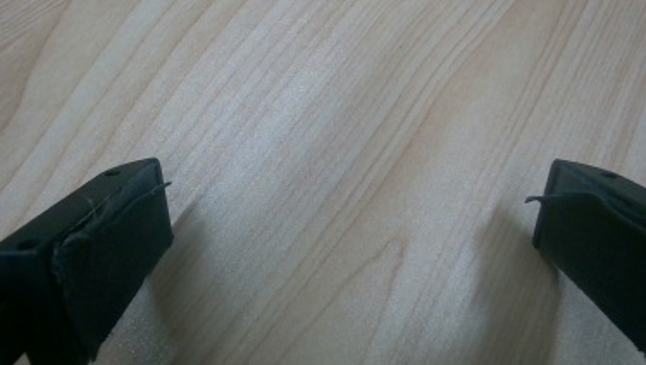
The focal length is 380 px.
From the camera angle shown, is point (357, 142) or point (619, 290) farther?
point (357, 142)

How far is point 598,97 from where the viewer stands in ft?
0.371

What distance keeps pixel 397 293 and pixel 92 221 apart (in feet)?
0.219

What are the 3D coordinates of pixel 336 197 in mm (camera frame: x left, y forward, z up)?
(-4, 100, -4)

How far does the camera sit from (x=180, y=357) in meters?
0.085

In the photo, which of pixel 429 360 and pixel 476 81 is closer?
pixel 429 360

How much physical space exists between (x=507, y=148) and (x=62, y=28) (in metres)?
0.146

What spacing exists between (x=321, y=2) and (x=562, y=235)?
0.332 ft

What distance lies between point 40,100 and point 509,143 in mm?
139

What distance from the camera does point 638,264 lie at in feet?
0.202

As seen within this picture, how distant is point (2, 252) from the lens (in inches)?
2.06

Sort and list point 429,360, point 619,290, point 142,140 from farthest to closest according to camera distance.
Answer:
point 142,140 > point 429,360 > point 619,290

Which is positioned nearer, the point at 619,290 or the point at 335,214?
the point at 619,290

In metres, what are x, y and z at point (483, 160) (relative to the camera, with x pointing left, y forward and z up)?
(-0.045, 0.105, 0.006)

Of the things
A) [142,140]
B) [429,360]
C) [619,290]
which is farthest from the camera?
[142,140]

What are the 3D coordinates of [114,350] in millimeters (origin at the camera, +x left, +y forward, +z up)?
(48, 86, -39)

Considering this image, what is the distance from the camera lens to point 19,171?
10.3 cm

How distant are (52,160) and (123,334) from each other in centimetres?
5.3

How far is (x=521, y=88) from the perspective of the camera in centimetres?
11.4

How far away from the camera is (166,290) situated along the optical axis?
0.299 ft

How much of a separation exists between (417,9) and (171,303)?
4.62 inches

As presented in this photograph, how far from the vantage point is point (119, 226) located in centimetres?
6.8

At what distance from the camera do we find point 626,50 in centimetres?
12.0
